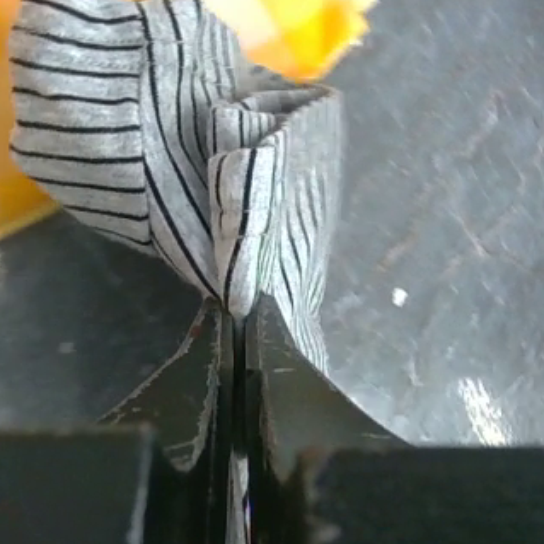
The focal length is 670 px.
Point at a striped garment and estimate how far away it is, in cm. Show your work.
Pixel: (169, 142)
Endpoints: (13, 31), (332, 228)
Span in the image = √((332 − 13)² + (228 − 31)²) = 375 px
Physical span ≈ 8.7 cm
Depth = focal length × physical span ÷ span in the image = 670 × 8.7 ÷ 375 = 15.5 cm
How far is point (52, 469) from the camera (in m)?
0.033
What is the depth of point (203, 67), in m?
0.149
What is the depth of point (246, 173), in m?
0.129
